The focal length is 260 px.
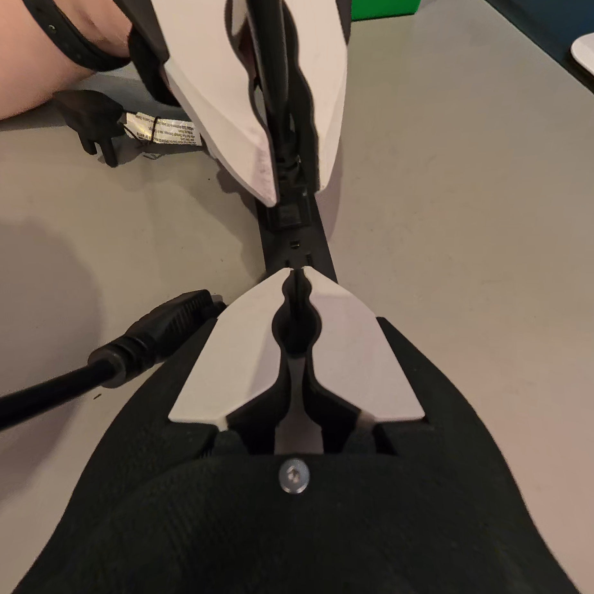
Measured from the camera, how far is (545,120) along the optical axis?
207mm

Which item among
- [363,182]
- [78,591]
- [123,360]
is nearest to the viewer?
[78,591]

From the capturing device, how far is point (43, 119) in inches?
9.26

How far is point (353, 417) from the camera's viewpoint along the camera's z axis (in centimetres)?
6.6

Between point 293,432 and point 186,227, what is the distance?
0.154m

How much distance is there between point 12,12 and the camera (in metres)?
0.165

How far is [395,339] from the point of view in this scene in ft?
0.290

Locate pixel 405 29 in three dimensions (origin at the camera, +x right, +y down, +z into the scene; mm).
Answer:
(110, -270, 258)

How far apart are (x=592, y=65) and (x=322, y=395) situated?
36.8 cm

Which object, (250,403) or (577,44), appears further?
(577,44)

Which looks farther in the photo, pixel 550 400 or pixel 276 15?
pixel 550 400

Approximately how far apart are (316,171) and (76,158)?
233mm

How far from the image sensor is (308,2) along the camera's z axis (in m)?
0.095

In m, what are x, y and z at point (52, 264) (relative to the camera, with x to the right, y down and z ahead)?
(-0.172, -0.023, 0.183)

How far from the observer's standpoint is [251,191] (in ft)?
0.347

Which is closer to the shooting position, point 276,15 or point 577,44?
point 276,15

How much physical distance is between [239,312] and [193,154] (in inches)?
7.02

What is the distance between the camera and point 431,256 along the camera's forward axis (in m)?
0.171

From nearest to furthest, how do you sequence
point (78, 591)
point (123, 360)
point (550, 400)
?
1. point (78, 591)
2. point (123, 360)
3. point (550, 400)

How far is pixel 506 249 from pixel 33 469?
0.305 meters

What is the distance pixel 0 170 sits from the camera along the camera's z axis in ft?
0.712

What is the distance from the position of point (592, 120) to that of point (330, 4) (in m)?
0.249

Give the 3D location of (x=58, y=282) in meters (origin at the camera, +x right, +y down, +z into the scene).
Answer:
(-0.163, -0.011, 0.178)
